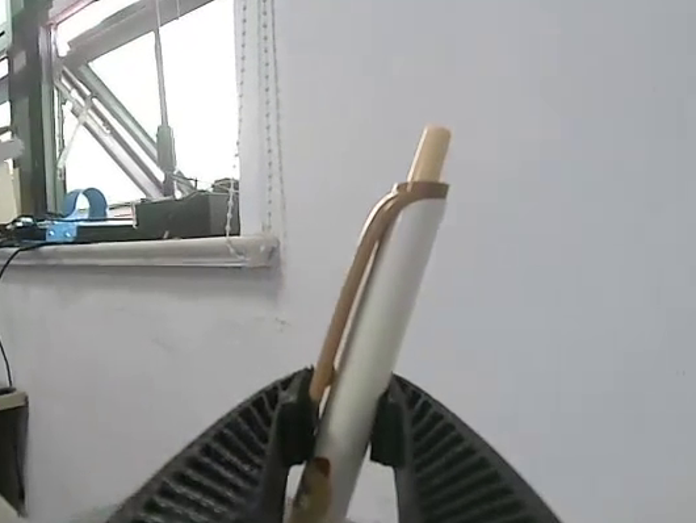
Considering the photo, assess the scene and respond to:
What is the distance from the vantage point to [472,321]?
49.8 cm

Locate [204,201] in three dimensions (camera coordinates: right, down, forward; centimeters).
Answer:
(-18.2, -7.6, 76.4)

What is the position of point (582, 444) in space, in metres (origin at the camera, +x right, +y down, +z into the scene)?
(0.180, 0.140, 0.444)

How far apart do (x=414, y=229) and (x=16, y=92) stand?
1.536m

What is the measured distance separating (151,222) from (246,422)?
79.4cm

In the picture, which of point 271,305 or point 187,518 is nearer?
point 187,518

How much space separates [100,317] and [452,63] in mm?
706

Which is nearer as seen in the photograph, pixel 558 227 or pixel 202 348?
pixel 558 227

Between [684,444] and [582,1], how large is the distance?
1.051 ft

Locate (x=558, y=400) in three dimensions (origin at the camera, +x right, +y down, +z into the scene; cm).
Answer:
(16.5, 10.8, 45.4)

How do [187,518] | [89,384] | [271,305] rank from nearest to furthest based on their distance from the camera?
1. [187,518]
2. [271,305]
3. [89,384]

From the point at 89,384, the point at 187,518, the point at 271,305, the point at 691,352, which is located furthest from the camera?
the point at 89,384

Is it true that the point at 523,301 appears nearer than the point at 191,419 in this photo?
Yes

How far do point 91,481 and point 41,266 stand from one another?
15.11 inches

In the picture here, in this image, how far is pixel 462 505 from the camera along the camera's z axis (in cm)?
8.8

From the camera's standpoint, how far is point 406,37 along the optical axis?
0.523 metres

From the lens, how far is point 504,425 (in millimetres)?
487

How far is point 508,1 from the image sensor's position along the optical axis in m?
0.459

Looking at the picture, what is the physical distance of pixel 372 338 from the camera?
4.79 inches

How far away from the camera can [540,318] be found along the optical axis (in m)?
0.457

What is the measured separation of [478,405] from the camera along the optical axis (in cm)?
50.2

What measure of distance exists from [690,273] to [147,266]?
0.675 m

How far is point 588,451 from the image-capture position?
1.448ft
